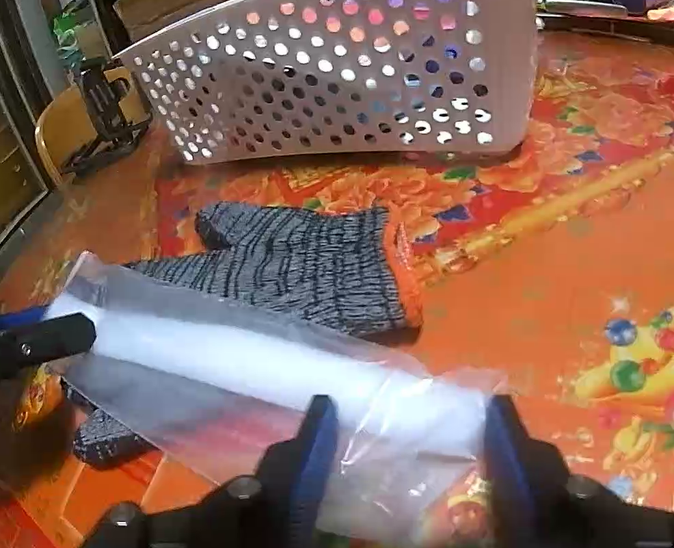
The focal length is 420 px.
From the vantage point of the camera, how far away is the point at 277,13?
192 millimetres

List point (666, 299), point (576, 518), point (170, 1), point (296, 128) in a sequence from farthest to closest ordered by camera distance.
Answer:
point (170, 1), point (296, 128), point (666, 299), point (576, 518)

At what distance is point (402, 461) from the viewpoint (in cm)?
11.9

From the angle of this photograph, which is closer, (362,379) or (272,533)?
(272,533)

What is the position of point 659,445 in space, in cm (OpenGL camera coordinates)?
(10.1, -5.5, -9.7)

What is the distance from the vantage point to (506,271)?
0.554ft

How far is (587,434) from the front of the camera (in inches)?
4.32

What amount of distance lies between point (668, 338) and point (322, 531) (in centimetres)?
14.3

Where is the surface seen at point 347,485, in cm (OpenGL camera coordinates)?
(0.1, -6.5, -11.9)

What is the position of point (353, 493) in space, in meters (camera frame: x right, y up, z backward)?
(0.003, -0.068, -0.118)

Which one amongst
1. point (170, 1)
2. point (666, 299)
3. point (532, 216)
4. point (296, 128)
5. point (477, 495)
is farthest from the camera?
point (170, 1)

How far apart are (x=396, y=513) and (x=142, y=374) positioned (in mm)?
114

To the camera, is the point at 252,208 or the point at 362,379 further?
the point at 252,208

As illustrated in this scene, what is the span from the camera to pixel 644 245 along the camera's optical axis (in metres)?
0.155

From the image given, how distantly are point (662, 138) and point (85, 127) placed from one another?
0.763 meters

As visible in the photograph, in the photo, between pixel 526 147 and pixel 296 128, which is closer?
pixel 526 147

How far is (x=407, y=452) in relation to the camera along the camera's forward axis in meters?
0.119

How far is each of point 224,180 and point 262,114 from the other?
7.0cm

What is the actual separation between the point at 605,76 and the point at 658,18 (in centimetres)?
21.6

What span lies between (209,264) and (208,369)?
0.079 m

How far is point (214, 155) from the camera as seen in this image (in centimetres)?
31.0

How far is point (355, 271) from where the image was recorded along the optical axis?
16.2 centimetres

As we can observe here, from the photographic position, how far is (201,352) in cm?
14.9
